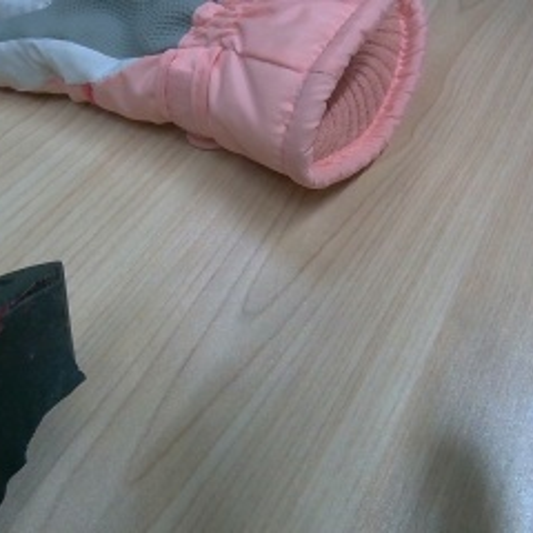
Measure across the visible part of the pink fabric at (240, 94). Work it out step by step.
Real size ≈ 12.8 cm
Endpoints: (69, 94), (409, 94)
Apparent size = 409 - 69 = 340 px
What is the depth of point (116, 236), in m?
0.15
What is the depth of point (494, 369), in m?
0.12
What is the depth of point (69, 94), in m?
0.19
